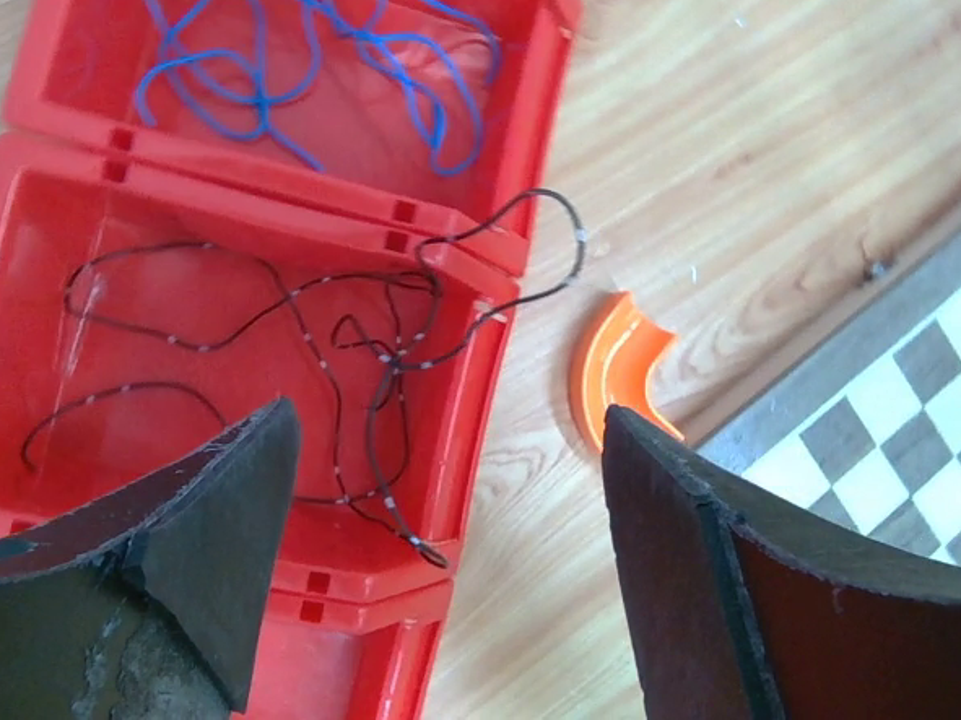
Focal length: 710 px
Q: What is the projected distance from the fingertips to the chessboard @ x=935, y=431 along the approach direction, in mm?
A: The gripper's remaining advance to be level with the chessboard @ x=935, y=431 is 94 millimetres.
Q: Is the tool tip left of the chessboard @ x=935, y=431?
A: yes
